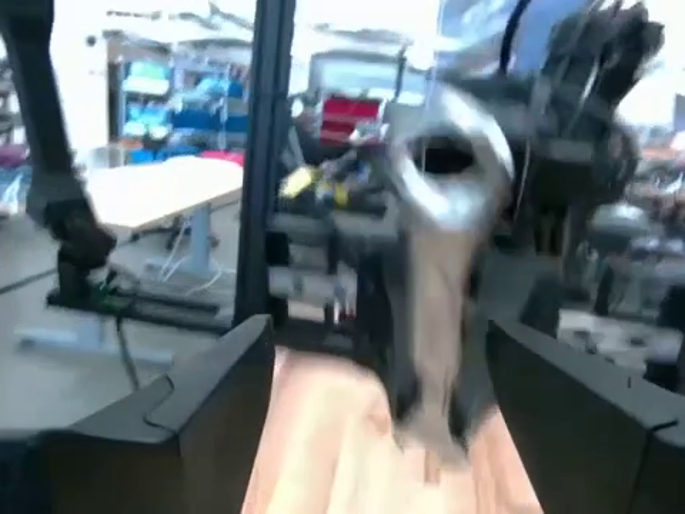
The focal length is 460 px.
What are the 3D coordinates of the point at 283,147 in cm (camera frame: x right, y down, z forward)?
(-6.6, -12.1, 51.6)

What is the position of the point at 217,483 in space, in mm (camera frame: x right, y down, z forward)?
(-19, 35, 70)

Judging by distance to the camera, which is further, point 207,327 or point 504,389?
point 207,327

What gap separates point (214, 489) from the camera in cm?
6.9

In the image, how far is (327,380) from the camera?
20.57 inches

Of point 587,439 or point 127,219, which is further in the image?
point 127,219

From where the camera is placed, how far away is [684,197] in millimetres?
2199

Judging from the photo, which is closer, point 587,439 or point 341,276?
point 587,439

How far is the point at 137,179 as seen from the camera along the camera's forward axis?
7.450ft

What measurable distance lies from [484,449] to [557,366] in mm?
404

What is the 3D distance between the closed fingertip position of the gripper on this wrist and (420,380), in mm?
42

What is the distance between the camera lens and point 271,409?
1.508 feet

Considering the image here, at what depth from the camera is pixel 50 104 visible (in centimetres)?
55.6

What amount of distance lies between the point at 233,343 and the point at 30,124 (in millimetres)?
610

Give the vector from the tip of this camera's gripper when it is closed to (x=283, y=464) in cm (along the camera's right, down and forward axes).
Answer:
(-6.0, 15.5, 27.6)

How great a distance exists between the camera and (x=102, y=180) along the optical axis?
211.3 centimetres

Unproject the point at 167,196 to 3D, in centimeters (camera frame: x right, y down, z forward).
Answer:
(-74.4, -25.7, 196.3)

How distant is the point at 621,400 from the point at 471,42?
116.3cm

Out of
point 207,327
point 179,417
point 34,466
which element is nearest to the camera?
point 34,466

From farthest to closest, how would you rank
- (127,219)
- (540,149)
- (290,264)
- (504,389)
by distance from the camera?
(127,219) → (290,264) → (540,149) → (504,389)

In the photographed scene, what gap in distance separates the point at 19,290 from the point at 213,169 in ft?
4.21

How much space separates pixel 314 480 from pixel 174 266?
2.73 metres

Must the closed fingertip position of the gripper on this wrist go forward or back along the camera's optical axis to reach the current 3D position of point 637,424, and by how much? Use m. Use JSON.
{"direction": "back", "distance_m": 0.049}

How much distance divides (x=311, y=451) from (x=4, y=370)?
6.545 feet

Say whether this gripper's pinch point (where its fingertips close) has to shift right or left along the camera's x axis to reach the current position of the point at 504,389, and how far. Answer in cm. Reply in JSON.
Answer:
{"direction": "right", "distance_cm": 2.4}

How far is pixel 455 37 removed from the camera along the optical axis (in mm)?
1143

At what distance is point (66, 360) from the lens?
6.431 ft
